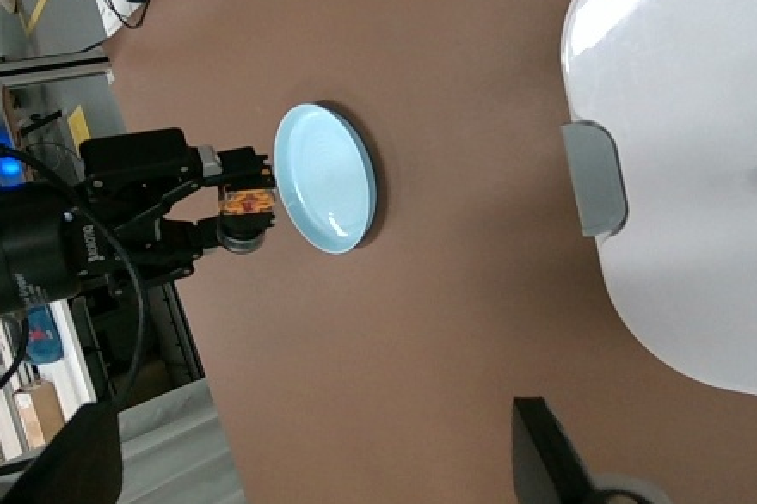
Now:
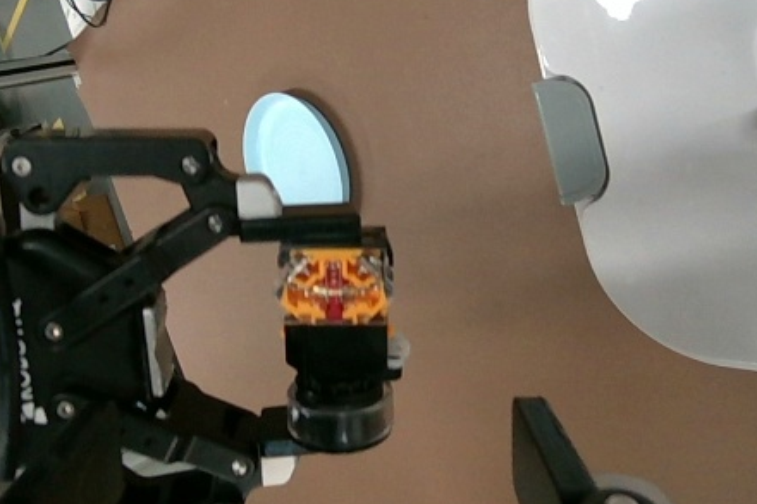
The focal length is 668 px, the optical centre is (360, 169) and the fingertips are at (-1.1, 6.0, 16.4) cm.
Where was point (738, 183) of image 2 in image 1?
[744, 228]
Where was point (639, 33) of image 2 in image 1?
[660, 89]
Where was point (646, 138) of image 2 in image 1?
[661, 180]
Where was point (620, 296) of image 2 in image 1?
[631, 320]
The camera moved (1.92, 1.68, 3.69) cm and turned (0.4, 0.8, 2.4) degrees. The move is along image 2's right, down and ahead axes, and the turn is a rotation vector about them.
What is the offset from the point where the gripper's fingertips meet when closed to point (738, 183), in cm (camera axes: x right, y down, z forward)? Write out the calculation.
Match in image 1: (744, 228)
Lens distortion: small
Corrected for the turn = (744, 228) rotated by (-0.4, -0.8, -2.4) degrees = (734, 216)
Shift in y = 216 − 183 = 33 px
Pixels from centre = 216 − 169 = 47 px
Depth = (focal length × move down − pixels from centre × move ahead) ÷ shift = (668 × 1.68 − 47 × 3.69) ÷ 33 = (1122.24 − 173.43) ÷ 33 = 948.81 ÷ 33 = 28.8 cm
Right of the camera ≈ 16.5 cm
Down from the camera ≈ 0.6 cm
Offset = (right, down, depth) − fingertips = (16.5, 0.6, 28.8) − (-1.1, 6.0, 16.4) = (17.6, -5.4, 12.4) cm
Between the fingers? no
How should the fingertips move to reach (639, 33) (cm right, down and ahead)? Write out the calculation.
Match in image 1: (660, 89)
Lens distortion: small
Corrected for the turn = (660, 89) rotated by (-0.4, -0.8, -2.4) degrees = (645, 82)
Shift in y = 82 − 33 = 49 px
Pixels from centre = 82 − 169 = -87 px
Depth = (focal length × move down − pixels from centre × move ahead) ÷ shift = (668 × 1.68 − (-87) × 3.69) ÷ 49 = (1122.24 − (-321.03)) ÷ 49 = 1443.27 ÷ 49 = 29.5 cm
Right of the camera = (x − centre x) × depth ÷ focal length = (639 − 360) × 29.5 ÷ 668 = 12.3 cm
Down from the camera = (y − centre y) × depth ÷ focal length = (33 − 169) × 29.5 ÷ 668 = -6.0 cm
Offset = (right, down, depth) − fingertips = (12.3, -6.0, 29.5) − (-1.1, 6.0, 16.4) = (13.4, -12.0, 13.1) cm
Between the fingers? no
